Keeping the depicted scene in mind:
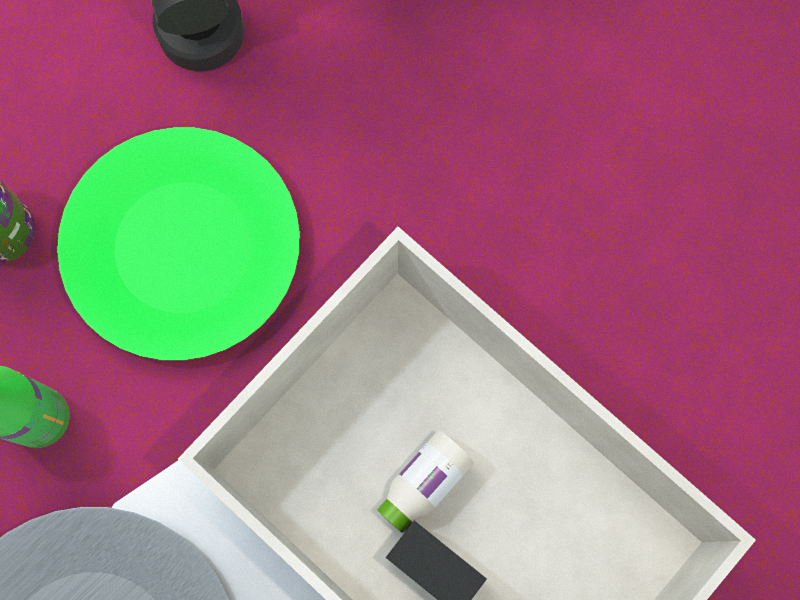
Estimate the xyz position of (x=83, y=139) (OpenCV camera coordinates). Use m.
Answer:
(-0.303, -0.154, 1.095)

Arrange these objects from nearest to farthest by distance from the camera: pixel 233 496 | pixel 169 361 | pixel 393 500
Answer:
pixel 233 496 → pixel 393 500 → pixel 169 361

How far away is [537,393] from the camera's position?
1.026 m

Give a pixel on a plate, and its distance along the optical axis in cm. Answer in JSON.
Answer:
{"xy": [178, 243], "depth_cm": 106.9}

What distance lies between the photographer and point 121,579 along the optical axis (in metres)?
1.000

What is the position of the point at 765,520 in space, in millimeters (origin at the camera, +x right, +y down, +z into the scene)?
(327, 197, 1021)

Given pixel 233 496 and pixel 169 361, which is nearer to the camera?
pixel 233 496

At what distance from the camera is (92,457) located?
3.375ft

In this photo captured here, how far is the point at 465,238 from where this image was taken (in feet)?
3.531

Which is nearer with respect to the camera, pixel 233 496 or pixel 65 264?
pixel 233 496

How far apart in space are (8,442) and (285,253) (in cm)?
30.2

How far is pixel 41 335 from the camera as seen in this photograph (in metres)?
1.053

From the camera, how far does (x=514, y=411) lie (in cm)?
103.6

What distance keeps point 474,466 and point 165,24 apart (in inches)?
18.89

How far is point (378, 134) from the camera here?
3.602 ft

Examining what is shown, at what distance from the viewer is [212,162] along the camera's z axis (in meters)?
1.078

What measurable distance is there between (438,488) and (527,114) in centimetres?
37.3

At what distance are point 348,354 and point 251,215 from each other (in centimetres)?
16.1
